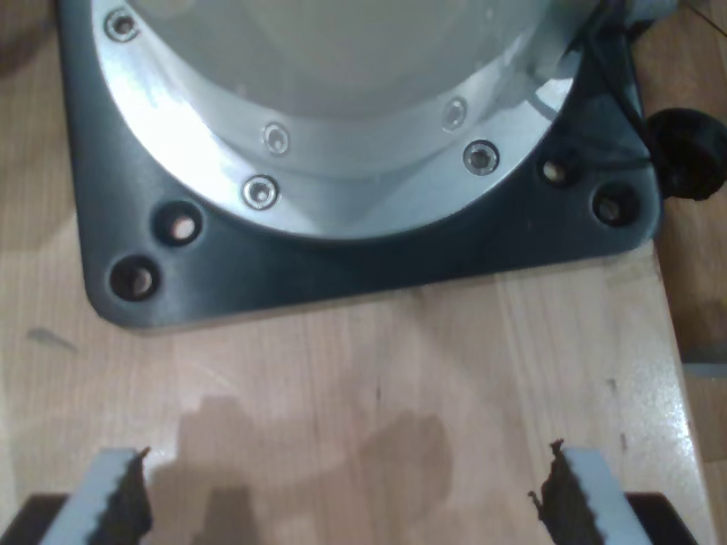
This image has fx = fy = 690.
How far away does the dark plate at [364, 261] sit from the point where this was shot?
17.4 cm or so.
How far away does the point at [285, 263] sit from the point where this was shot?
17.4 cm or so.
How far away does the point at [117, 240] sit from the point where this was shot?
17.4 cm or so.
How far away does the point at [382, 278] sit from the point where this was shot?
17.4 cm or so.
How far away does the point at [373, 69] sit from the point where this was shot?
12.2 cm or so.
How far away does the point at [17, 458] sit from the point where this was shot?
17.2 cm or so.
